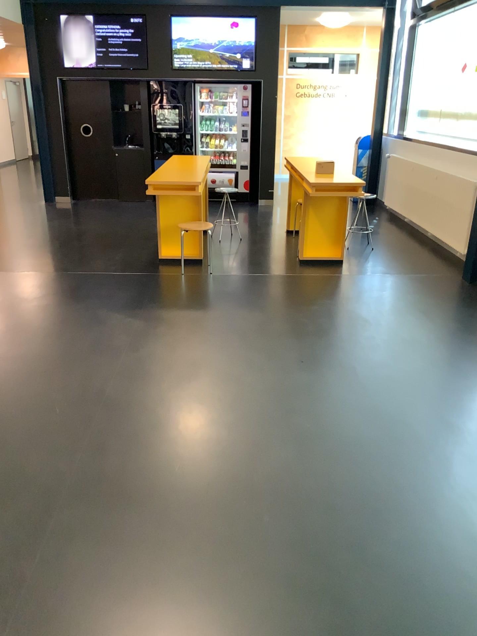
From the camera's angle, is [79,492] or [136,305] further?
[136,305]

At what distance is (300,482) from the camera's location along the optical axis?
2338mm

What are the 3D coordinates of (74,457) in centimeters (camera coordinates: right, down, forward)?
(-76, 68, 247)

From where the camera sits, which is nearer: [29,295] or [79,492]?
[79,492]

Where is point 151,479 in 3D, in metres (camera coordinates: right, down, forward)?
(-0.38, 0.75, 2.35)

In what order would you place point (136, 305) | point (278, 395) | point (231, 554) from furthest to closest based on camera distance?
point (136, 305) > point (278, 395) > point (231, 554)

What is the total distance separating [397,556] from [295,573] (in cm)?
40

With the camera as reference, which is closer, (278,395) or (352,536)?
(352,536)

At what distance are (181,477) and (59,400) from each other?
0.96 m

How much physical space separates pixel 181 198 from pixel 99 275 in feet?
3.46

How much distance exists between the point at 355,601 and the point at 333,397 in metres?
1.34

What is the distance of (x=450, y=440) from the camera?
2.64 metres

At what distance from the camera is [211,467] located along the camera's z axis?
8.00 ft

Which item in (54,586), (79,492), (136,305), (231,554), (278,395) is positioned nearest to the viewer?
(54,586)

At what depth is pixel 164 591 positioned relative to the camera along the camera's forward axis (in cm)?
181

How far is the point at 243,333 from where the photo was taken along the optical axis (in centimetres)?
386

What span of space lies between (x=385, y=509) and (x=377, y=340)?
1727 mm

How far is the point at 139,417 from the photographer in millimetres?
2807

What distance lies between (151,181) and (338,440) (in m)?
3.22

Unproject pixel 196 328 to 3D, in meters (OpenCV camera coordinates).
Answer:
(-0.31, 0.13, 3.93)

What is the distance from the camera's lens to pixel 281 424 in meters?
2.76

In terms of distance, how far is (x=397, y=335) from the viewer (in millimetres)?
3842

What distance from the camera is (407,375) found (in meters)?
3.28
